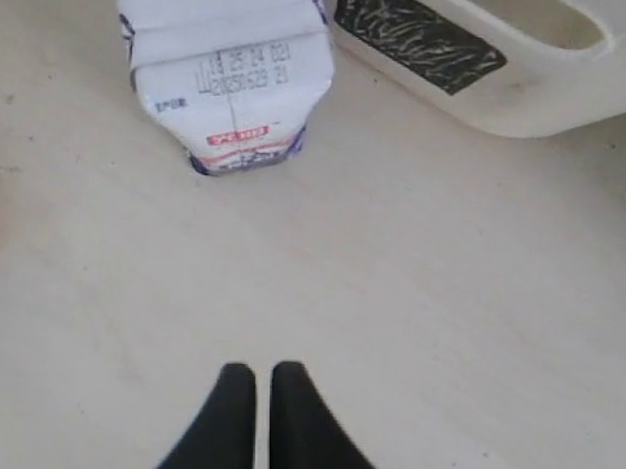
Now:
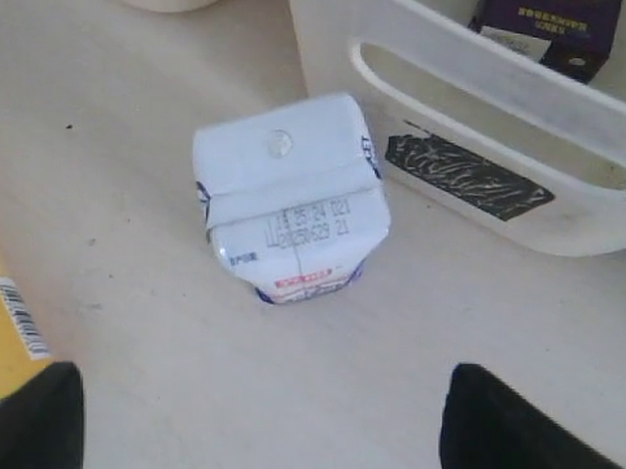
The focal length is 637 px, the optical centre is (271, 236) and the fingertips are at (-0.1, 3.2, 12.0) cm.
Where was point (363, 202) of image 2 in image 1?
[306, 48]
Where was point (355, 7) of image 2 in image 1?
out of view
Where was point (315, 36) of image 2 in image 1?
out of view
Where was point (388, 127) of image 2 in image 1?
out of view
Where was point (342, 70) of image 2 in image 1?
out of view
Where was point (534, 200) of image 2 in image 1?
[484, 66]
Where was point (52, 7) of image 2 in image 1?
out of view
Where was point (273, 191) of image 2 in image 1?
[207, 29]
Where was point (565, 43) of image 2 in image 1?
out of view
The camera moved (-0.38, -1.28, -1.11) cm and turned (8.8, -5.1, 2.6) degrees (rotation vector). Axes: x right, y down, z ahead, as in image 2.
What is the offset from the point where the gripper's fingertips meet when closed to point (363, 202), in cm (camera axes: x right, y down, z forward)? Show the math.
In image 1: (306, 48)
Lens distortion: small
Corrected for the turn = (306, 48) rotated by (-8.8, 5.1, -2.6) degrees = (355, 147)
Shift in y = 147 − 202 = -55 px
Pixels from centre = 147 − 236 = -89 px
Depth = (focal length × move down − pixels from centre × move ahead) / shift = (637 × (-1.28) − (-89) × (-1.11)) / (-55) = (-815.36 − 98.79) / (-55) = -914.15 / (-55) = 16.6 cm
Right of the camera = (x − centre x) × depth / focal length = (363 − 271) × 16.6 / 637 = 2.4 cm
Down from the camera = (y − centre y) × depth / focal length = (202 − 236) × 16.6 / 637 = -0.9 cm
From the fingertips = (right, down, depth) − fingertips = (2.4, -0.9, 16.6) − (-0.1, 3.2, 12.0) = (2.5, -4.1, 4.6) cm
Is that point where the fingertips would close? no
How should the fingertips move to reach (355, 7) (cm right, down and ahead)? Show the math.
In image 1: out of view, so can't triangulate
Depth by eye ≈ 14.7 cm
Right of the camera = (x − centre x) × depth / focal length = (355 − 271) × 14.7 / 637 = 1.9 cm
Down from the camera = (y − centre y) × depth / focal length = (7 − 236) × 14.7 / 637 = -5.3 cm
From the fingertips = (right, down, depth) − fingertips = (1.9, -5.3, 14.7) − (-0.1, 3.2, 12.0) = (2.0, -8.5, 2.7) cm
Is that point where the fingertips would close? no
